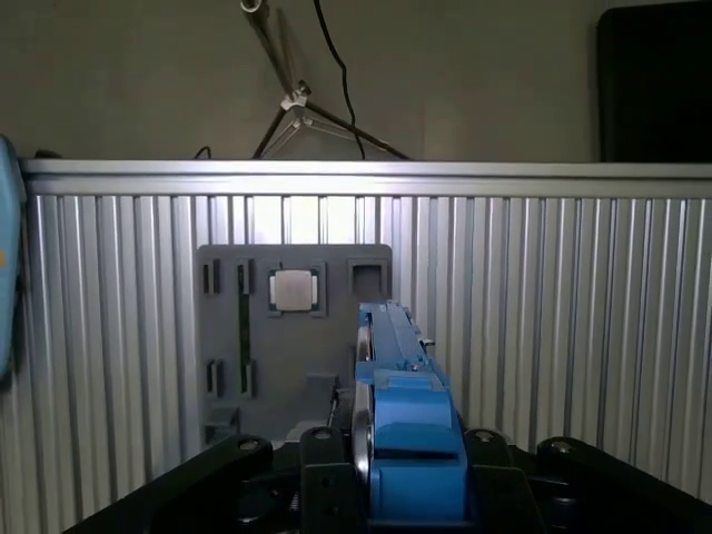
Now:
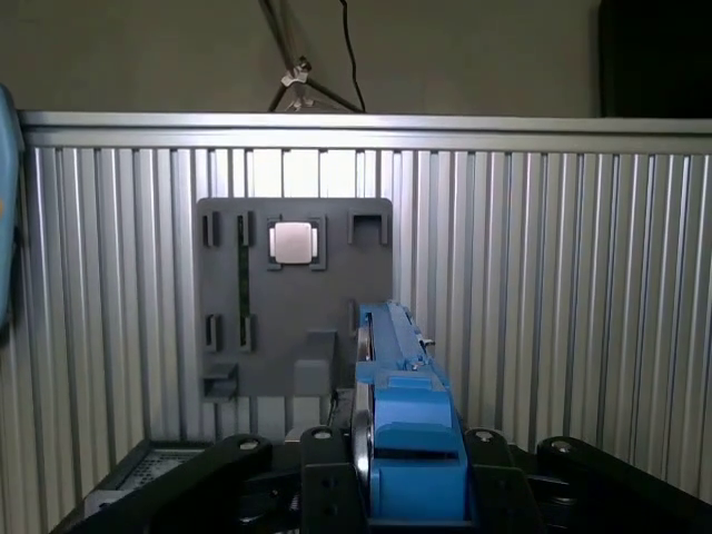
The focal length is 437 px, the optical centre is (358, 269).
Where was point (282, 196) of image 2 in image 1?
[282, 243]
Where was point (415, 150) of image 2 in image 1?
[414, 196]
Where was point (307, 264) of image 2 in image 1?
[307, 311]
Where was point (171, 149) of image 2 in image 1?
[172, 196]
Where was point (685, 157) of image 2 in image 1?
[682, 201]
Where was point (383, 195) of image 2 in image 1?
[382, 241]
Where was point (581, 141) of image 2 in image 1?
[578, 186]
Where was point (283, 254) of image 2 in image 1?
[283, 301]
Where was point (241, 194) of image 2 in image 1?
[242, 241]
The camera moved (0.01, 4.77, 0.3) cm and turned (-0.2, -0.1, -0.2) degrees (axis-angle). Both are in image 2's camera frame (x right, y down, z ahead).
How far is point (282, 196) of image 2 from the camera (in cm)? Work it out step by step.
Same point in image 1: (282, 243)
Lens distortion: small
Corrected for the turn = (282, 243) rotated by (0.2, 0.1, 0.2) degrees = (283, 241)
Shift in y = 241 - 196 = 45 px
Pixels from centre = 241 - 269 = -28 px
Depth = (focal length * move down - pixels from centre * move ahead) / shift = (437 * 4.77 - (-28) * 0.3) / 45 = (2084.49 - (-8.4)) / 45 = 2092.89 / 45 = 46.5 cm
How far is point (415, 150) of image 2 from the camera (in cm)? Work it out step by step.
Same point in image 1: (414, 196)
Lens distortion: small
Corrected for the turn = (414, 196) rotated by (0.2, 0.1, 0.2) degrees = (415, 195)
Shift in y = 195 - 150 = 45 px
Pixels from centre = 195 - 269 = -74 px
Depth = (focal length * move down - pixels from centre * move ahead) / shift = (437 * 4.77 - (-74) * 0.3) / 45 = (2084.49 - (-22.2)) / 45 = 2106.69 / 45 = 46.8 cm
